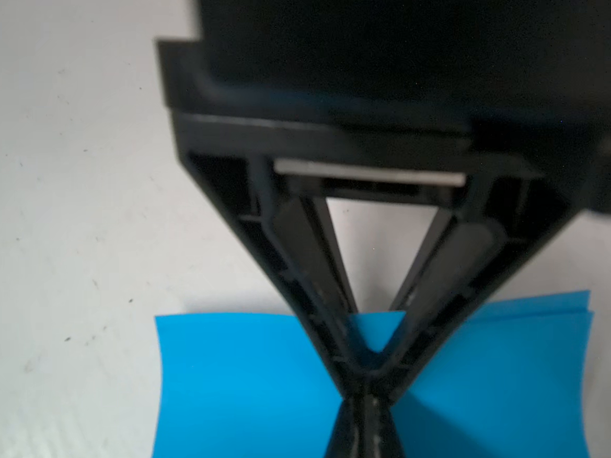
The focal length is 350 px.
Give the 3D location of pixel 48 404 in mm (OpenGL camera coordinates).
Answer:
(-71, -46, -113)

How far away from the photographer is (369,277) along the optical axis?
12.0 cm

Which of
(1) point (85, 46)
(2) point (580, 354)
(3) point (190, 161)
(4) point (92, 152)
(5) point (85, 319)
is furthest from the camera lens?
(1) point (85, 46)

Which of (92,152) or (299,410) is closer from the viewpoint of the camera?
(299,410)

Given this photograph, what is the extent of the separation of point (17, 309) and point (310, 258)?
0.345 feet

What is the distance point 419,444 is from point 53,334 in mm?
115

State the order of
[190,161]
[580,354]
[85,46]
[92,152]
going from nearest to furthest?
[190,161] → [580,354] → [92,152] → [85,46]

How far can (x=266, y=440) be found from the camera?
10.4 centimetres

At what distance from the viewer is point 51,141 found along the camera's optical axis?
0.160m

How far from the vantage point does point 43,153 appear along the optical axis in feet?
0.514

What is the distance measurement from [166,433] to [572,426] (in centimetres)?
11.5

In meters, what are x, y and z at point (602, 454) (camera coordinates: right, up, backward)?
(0.084, -0.059, -0.090)

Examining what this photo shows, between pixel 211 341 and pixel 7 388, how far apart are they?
0.189 ft

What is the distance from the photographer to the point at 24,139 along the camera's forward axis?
6.34 inches

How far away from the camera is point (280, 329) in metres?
0.113

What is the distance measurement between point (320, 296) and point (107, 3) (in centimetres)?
21.2

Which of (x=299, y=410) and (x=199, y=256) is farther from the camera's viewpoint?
(x=199, y=256)

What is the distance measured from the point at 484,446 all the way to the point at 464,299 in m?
0.056

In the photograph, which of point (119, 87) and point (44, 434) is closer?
point (44, 434)

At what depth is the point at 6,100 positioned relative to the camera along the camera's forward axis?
0.173 metres

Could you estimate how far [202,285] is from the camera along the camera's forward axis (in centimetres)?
12.4

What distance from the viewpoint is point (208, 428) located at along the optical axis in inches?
4.18

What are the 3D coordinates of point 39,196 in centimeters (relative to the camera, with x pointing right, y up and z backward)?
(-9.7, 1.2, -14.7)
